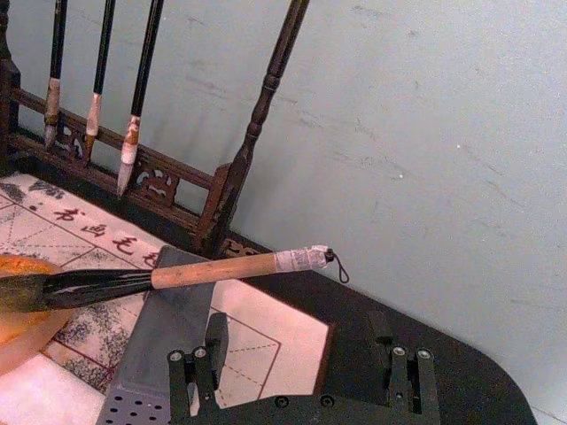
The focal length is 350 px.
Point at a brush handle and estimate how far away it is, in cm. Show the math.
Pixel: (306, 258)
Edge pixels: (152, 281), (324, 255)
Span in the image = √((324 - 152)² + (281 - 255)²) = 174 px
True span ≈ 11.2 cm
Distance from the camera = focal length · true span / span in the image = 350 · 11.2 / 174 = 22.5 cm
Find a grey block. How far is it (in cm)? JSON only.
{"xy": [174, 316], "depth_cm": 22.3}
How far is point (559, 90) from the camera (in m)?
0.317
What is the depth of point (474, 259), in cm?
39.5
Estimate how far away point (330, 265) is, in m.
0.442
